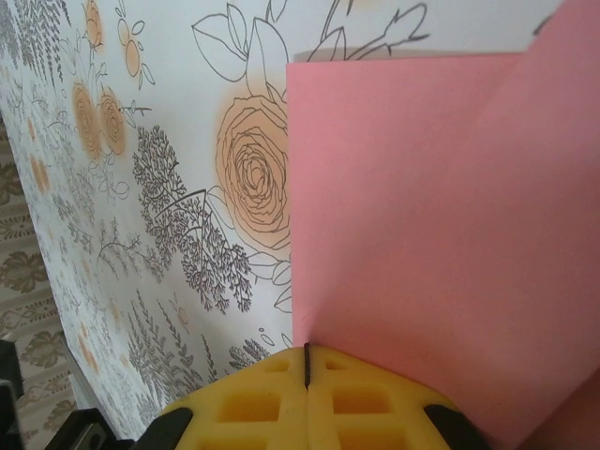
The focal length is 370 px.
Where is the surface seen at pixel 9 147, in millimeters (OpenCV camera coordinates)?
(-420, -110, 519)

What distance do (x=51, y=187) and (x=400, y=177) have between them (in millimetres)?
344

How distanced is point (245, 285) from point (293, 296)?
0.93 inches

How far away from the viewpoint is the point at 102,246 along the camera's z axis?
0.230 meters

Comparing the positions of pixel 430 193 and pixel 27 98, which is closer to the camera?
pixel 430 193

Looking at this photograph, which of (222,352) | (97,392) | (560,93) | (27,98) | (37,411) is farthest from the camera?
(37,411)

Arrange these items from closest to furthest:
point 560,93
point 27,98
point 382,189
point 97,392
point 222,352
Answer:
point 560,93 → point 382,189 → point 222,352 → point 27,98 → point 97,392

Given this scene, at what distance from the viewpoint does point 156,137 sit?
13.2 centimetres

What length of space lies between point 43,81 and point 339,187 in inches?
10.07

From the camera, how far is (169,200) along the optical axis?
0.450 ft

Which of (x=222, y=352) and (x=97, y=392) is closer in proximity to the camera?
(x=222, y=352)

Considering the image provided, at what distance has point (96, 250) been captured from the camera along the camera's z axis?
0.248 meters

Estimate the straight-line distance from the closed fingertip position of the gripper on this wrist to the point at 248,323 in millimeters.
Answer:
29

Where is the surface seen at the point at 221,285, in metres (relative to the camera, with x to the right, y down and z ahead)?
(-0.027, 0.020, 0.123)

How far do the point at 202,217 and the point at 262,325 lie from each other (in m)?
0.040

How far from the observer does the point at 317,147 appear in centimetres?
7.5

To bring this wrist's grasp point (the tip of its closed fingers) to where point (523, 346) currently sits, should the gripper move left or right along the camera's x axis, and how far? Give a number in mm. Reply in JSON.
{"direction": "right", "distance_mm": 32}

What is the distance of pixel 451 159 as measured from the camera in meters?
0.056

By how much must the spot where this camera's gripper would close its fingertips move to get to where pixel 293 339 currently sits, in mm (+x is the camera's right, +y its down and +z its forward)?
(-4, -5, 5)

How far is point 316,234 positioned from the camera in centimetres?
8.2

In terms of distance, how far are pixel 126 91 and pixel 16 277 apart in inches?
22.51

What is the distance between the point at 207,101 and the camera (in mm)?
102

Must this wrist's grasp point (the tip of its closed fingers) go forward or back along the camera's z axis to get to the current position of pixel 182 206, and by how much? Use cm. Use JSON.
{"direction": "forward", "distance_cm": 3.7}

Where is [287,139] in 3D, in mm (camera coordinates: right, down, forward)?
(-3, -19, 82)

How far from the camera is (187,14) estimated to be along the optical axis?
0.098 metres

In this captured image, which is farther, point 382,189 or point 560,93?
point 382,189

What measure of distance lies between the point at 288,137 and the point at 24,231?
2.071 feet
